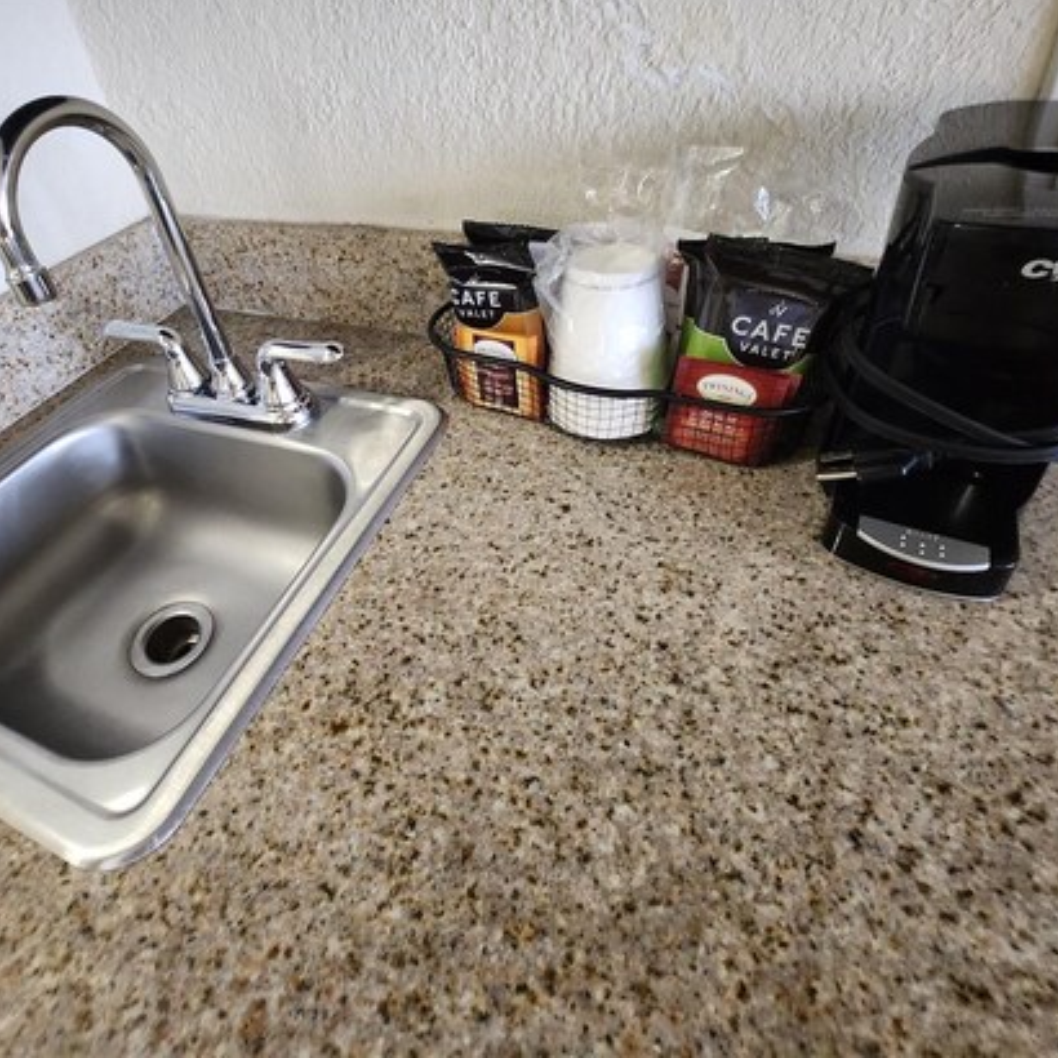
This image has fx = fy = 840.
the black coffee maker at x=994, y=329 camera distance = 14.6 in
nearer item, the coffee maker lid at x=1051, y=140 vs the wire basket caddy at x=620, y=403 = the coffee maker lid
